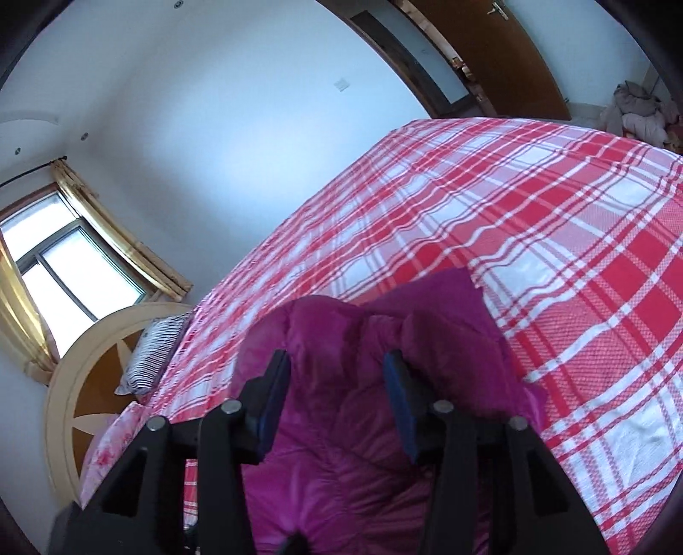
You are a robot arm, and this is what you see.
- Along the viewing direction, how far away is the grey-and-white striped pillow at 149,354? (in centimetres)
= 103.2
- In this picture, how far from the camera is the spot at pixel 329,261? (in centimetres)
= 46.3
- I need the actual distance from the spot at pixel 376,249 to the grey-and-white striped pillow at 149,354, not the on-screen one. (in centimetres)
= 123.3
